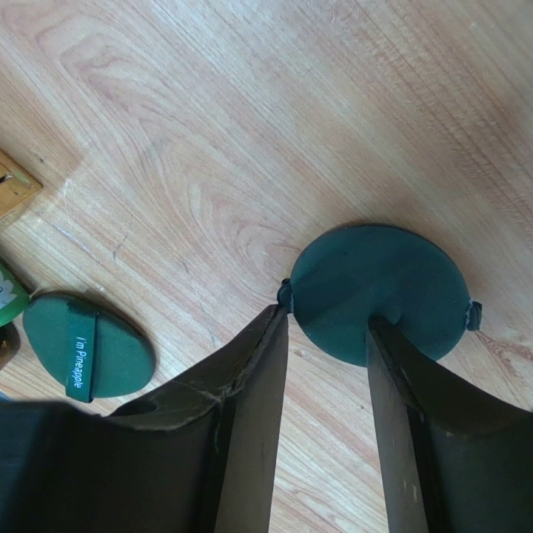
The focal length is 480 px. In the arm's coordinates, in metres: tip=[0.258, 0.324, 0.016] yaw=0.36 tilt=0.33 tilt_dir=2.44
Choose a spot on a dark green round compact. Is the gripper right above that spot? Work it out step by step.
Dark green round compact: pixel (387, 277)
Spot straight below the gripper: (329, 319)
Gap right in the image: about 0.017 m
Gap up in the image: about 0.020 m
Image right, in the arm's axes = (cos(yaw), sin(yaw)) = (cos(0.36), sin(0.36)) = (0.936, 0.352)
Image up, in the arm's axes = (-sin(yaw), cos(yaw)) = (-0.352, 0.936)
Move = gap right * image right + gap up * image up = 0.017 * (0.936, 0.352) + 0.020 * (-0.352, 0.936) = (0.009, 0.025) m
Goal = tip + move = (0.258, 0.324) + (0.009, 0.025) = (0.267, 0.349) m
Distance to move = sqrt(0.009^2 + 0.025^2) = 0.027 m
Lined up (within 0.02 m)? 0.027 >= 0.02, so no
